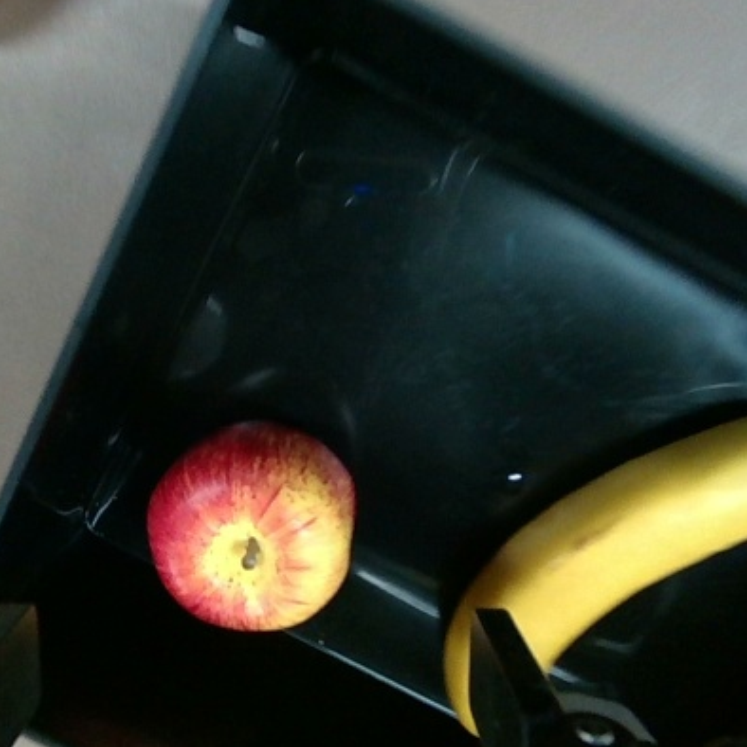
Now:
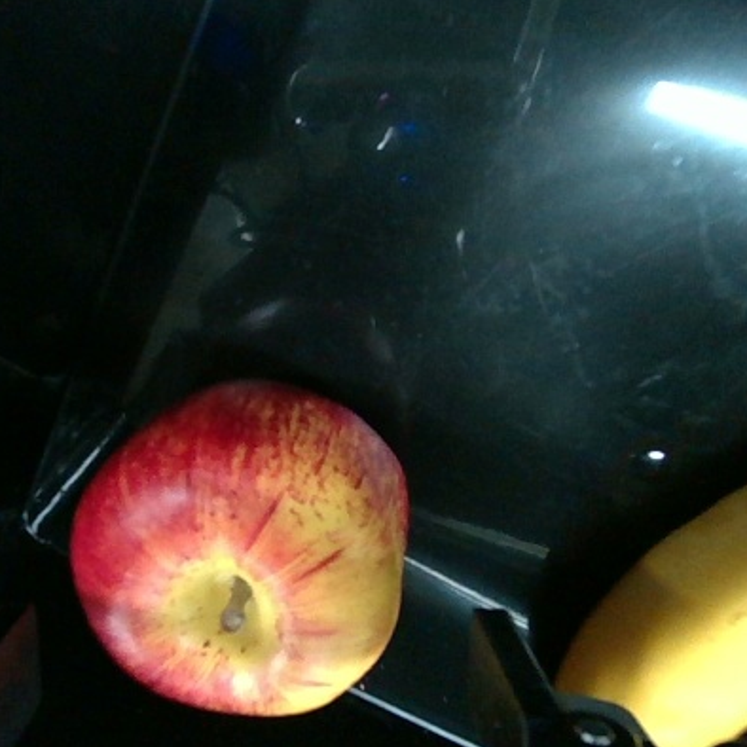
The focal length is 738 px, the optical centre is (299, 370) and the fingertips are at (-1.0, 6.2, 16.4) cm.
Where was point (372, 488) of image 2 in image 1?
[333, 485]
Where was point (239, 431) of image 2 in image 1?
[256, 448]
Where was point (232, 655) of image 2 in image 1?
[246, 586]
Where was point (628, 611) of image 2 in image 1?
[490, 576]
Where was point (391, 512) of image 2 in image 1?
[344, 502]
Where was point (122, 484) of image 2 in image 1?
[186, 478]
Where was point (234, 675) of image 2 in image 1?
[246, 600]
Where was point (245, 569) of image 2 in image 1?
[258, 529]
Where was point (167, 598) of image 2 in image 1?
[209, 549]
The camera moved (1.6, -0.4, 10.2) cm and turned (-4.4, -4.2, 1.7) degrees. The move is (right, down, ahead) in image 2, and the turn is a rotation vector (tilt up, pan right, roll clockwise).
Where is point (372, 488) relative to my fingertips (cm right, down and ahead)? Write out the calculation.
In image 1: (333, 485)
Lens distortion: small
Corrected for the turn = (333, 485) rotated by (4.4, 4.2, -1.7) degrees = (390, 426)
Shift in y = 426 − 488 = -62 px
Pixels from centre = 426 − 370 = 56 px
Depth = (focal length × move down − pixels from centre × move ahead) / shift = (738 × (-0.4) − 56 × 10.2) / (-62) = (-295.2 − 571.2) / (-62) = -866.4 / (-62) = 14.0 cm
Right of the camera = (x − centre x) × depth / focal length = (372 − 299) × 14.0 / 738 = 1.4 cm
Down from the camera = (y − centre y) × depth / focal length = (488 − 370) × 14.0 / 738 = 2.2 cm
From the fingertips = (right, down, depth) − fingertips = (1.4, 2.2, 14.0) − (-1.0, 6.2, 16.4) = (2.4, -4.0, -2.4) cm
Between the fingers? no
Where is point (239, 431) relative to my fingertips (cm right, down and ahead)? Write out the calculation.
In image 1: (256, 448)
Lens distortion: small
Corrected for the turn = (256, 448) rotated by (4.4, 4.2, -1.7) degrees = (312, 391)
Shift in x = 312 − 239 = 73 px
Pixels from centre = 312 − 299 = 13 px
Depth = (focal length × move right − pixels from centre × move ahead) / shift = (738 × 1.6 − 13 × 10.2) / 73 = (1180.8 − 132.6) / 73 = 1048.2 / 73 = 14.4 cm
Right of the camera = (x − centre x) × depth / focal length = (239 − 299) × 14.4 / 738 = -1.2 cm
Down from the camera = (y − centre y) × depth / focal length = (431 − 370) × 14.4 / 738 = 1.2 cm
From the fingertips = (right, down, depth) − fingertips = (-1.2, 1.2, 14.4) − (-1.0, 6.2, 16.4) = (-0.2, -5.0, -2.0) cm
Between the fingers? no
